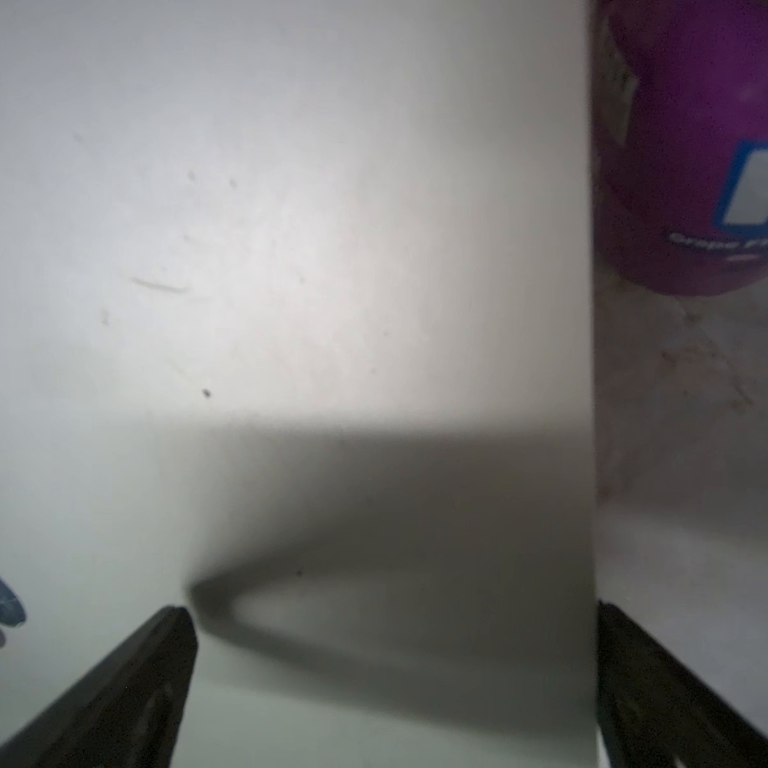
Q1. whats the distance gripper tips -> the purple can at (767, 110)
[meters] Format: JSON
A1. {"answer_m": 0.107}

